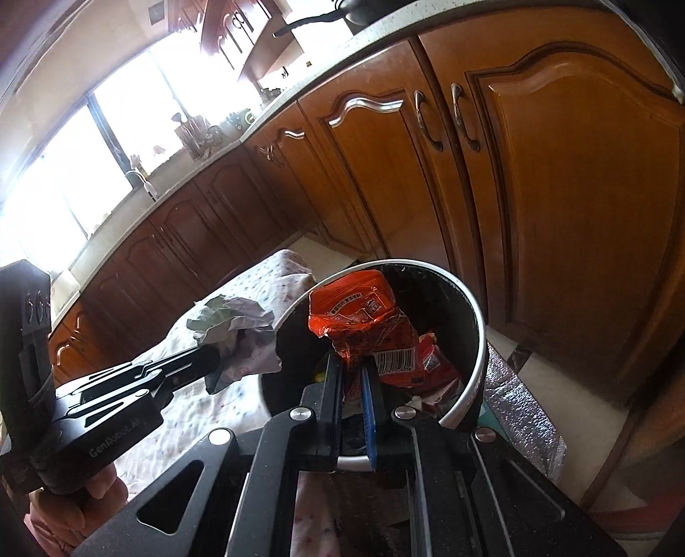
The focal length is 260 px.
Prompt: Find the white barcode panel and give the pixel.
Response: 396,361

